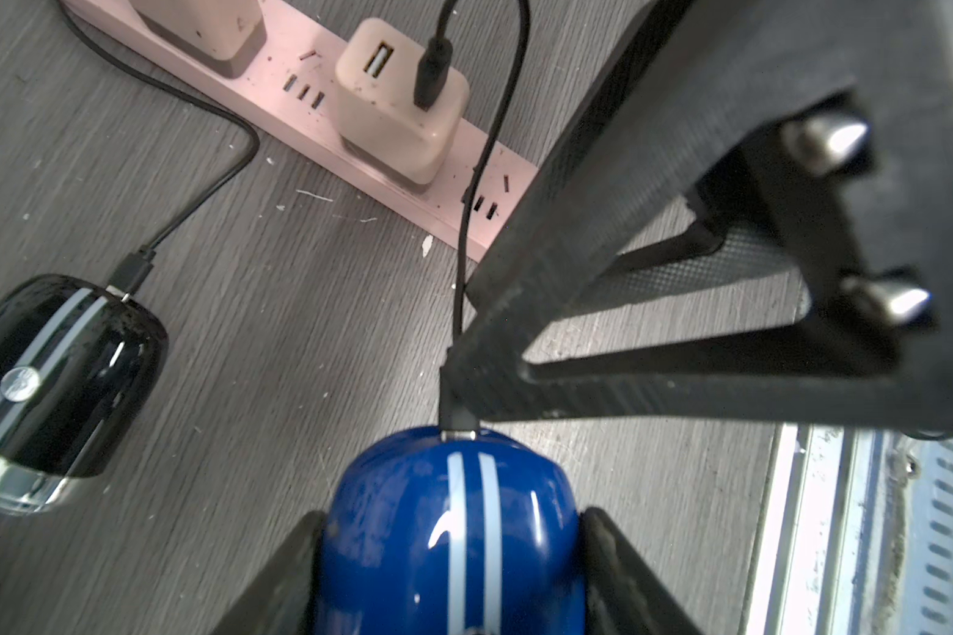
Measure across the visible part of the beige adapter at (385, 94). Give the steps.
Real size: about 4.5 cm
Edge pixels: (336, 63), (453, 138)
Apparent size = sqrt((453 - 336)^2 + (138 - 63)^2) = 139 px
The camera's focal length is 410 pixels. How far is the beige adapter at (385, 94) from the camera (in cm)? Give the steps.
Distance = focal length * real size / apparent size = 410 * 4.5 / 139 = 13.3 cm
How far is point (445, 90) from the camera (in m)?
0.142
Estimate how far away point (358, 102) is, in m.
0.140
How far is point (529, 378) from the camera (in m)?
0.068
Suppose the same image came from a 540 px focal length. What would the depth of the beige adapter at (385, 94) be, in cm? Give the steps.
Distance = focal length * real size / apparent size = 540 * 4.5 / 139 = 17.5 cm
